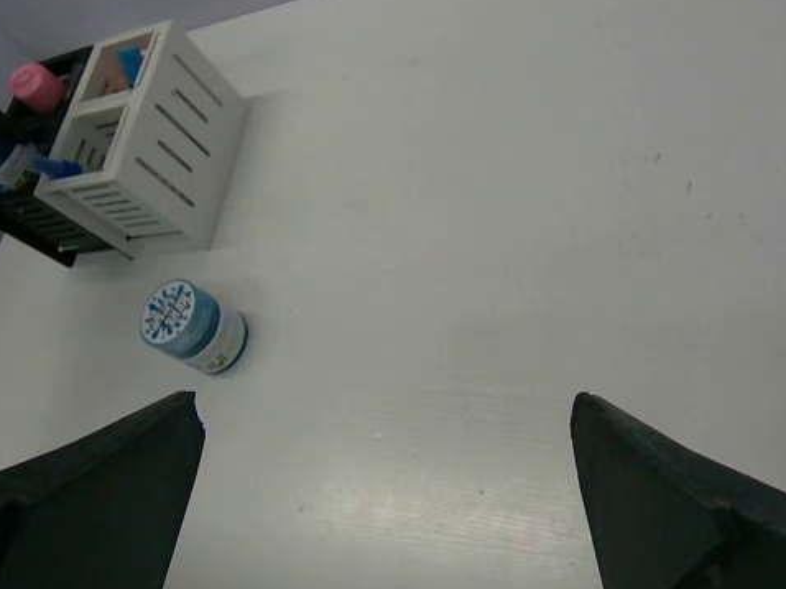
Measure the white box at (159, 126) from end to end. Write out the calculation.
Actual size ≈ 22.0 cm
Opposite edges: (111, 244), (193, 46)
Size in pixels = √((193 − 111)² + (244 − 46)²) = 214 px
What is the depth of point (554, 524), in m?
0.417
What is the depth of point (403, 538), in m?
0.456
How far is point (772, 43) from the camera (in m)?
0.487
